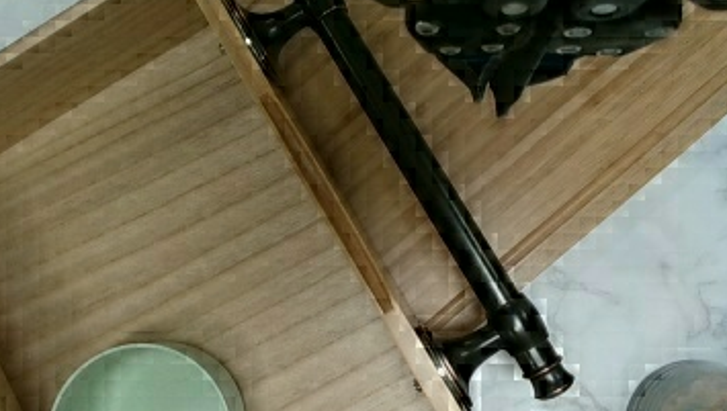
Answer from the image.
the cutting board @ [578, 164] distance from viewpoint	43.2 centimeters
the handle @ [416, 164] observed depth	36.8 centimeters
point [320, 7] distance to camera	38.3 centimeters
the drawer @ [170, 248] distance to camera	43.5 centimeters
measured distance the green bowl @ [142, 405] to the drawer @ [170, 248]	10.6 centimeters
the green bowl @ [142, 405] depth from viewpoint	42.1 centimeters
camera-to-point [383, 50] distance	44.9 centimeters
